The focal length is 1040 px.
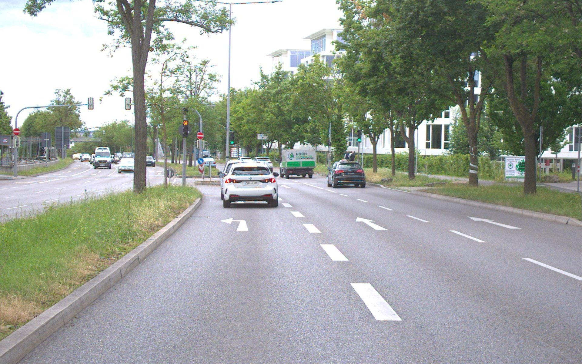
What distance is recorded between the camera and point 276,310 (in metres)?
10.8

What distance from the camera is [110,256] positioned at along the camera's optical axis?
15.0 m

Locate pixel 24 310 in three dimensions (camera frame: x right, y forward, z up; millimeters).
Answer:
(-2380, 9341, -1179)

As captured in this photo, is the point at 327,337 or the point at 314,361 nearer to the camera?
the point at 314,361

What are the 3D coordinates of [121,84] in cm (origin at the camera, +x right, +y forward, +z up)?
(-692, 4278, 385)

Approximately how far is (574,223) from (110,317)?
16384 millimetres

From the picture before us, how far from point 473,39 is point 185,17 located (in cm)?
952

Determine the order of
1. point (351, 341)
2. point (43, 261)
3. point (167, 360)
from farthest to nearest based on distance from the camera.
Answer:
point (43, 261) → point (351, 341) → point (167, 360)

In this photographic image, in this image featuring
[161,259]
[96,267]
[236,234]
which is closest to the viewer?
[96,267]

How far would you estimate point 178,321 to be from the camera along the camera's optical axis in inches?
389

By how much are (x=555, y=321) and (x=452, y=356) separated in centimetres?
236

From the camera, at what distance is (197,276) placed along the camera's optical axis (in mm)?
13982

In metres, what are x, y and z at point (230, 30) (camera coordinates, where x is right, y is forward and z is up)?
(-1.88, 33.36, 4.72)

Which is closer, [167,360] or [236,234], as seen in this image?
[167,360]

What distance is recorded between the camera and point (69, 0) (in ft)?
114

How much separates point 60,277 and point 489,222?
53.7ft

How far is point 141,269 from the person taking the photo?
14.6 meters

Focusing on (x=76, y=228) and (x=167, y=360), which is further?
(x=76, y=228)

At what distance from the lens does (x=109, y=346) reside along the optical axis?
8547 mm

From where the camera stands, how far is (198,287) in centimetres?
1280

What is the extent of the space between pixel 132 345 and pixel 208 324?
1251mm

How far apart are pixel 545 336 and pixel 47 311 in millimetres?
4588

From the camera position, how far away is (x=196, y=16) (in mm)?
32588
